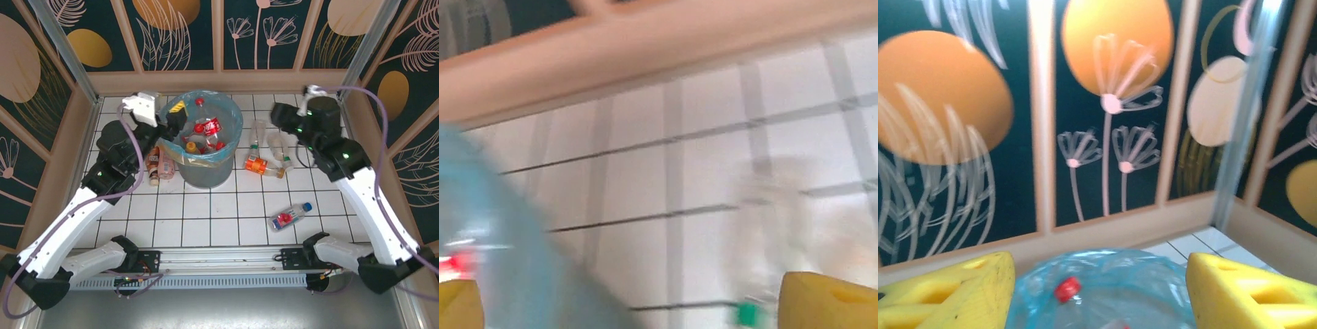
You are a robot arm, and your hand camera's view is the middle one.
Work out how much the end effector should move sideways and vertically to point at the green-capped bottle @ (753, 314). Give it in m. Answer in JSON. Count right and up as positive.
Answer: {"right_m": 0.110, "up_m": -0.246}
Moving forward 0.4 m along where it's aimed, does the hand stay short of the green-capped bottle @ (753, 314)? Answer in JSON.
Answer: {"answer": false}
